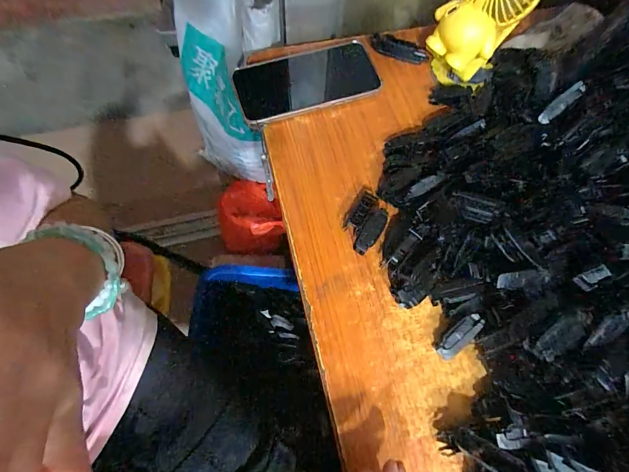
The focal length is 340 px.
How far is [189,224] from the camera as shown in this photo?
0.932 meters

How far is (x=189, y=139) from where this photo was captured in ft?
3.444

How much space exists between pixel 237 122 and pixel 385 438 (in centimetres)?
51.3

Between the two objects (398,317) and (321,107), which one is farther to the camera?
(321,107)

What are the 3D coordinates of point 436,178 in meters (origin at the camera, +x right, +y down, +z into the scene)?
(0.120, -0.057, 0.332)

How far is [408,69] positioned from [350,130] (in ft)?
0.404

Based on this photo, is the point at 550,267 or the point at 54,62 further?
the point at 54,62

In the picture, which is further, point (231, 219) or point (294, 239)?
point (231, 219)

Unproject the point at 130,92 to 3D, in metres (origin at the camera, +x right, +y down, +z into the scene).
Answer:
(-0.611, -0.476, 1.120)

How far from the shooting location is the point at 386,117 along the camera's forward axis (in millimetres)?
400

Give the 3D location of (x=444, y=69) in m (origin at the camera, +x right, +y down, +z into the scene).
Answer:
(0.163, -0.208, 0.417)

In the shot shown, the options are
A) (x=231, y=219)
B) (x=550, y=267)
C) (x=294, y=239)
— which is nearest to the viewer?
(x=550, y=267)

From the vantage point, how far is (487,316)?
297 mm

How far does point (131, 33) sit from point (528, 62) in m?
1.279

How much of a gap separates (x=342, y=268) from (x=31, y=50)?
1511 mm

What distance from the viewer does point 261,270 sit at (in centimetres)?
61.3

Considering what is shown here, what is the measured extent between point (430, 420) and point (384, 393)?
0.042 metres

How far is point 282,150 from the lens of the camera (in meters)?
0.375

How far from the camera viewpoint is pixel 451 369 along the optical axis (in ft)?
1.004

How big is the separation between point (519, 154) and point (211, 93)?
20.58 inches

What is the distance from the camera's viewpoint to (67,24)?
1195mm

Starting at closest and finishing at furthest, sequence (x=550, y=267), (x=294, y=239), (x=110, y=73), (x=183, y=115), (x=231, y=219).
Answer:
(x=550, y=267), (x=294, y=239), (x=231, y=219), (x=183, y=115), (x=110, y=73)

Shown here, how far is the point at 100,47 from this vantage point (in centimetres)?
117.4
